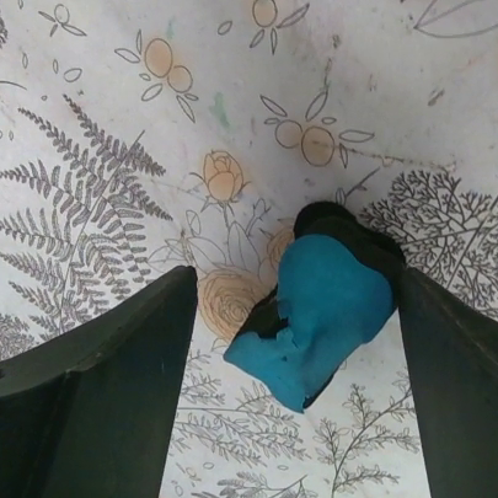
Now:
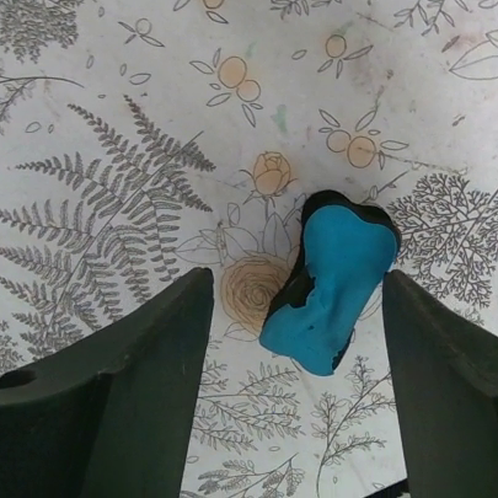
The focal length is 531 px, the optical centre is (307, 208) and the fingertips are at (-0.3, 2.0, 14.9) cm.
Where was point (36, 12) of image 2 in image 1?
out of view
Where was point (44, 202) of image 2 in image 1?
[25, 210]
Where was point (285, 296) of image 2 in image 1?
[252, 323]
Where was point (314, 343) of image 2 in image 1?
[286, 376]
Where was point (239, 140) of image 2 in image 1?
[182, 139]
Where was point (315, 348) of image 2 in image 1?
[287, 381]
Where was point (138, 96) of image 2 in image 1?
[75, 95]
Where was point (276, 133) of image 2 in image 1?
[218, 128]
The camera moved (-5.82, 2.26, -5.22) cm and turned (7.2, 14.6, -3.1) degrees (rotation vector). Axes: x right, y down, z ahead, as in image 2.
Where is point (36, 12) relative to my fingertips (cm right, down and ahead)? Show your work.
Same point in image 1: out of view, so can't triangulate
Depth by eye ≈ 22.0 cm
Right of the camera ≈ -11.4 cm
Down from the camera ≈ -8.2 cm
From the fingertips = (right, down, depth) - fingertips = (-11.4, -8.2, 22.0) - (-0.3, 2.0, 14.9) = (-11.1, -10.2, 7.1) cm
Between the fingers? no
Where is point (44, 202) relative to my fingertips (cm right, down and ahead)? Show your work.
Same point in image 1: (25, 210)
Lens distortion: small
With the camera's turn undone = (25, 210) rotated by (-7.2, -14.6, 3.1) degrees = (-186, 262)
Disparity in x = -186 - 44 = -230 px
Pixels from centre = -186 - 307 = -493 px
Depth = (focal length · move right - pixels from centre · move ahead) / disparity = (531 · (-5.82) - (-493) · (-5.22)) / (-230) = (-3090.42 - 2573.46) / (-230) = -5663.88 / (-230) = 24.6 cm
Right of the camera = (x - centre x) · depth / focal length = (44 - 307) · 24.6 / 531 = -12.2 cm
Down from the camera = (y - centre y) · depth / focal length = (202 - 208) · 24.6 / 531 = -0.3 cm
From the fingertips = (right, down, depth) - fingertips = (-12.2, -0.3, 24.6) - (-0.3, 2.0, 14.9) = (-11.9, -2.3, 9.7) cm
Between the fingers? no
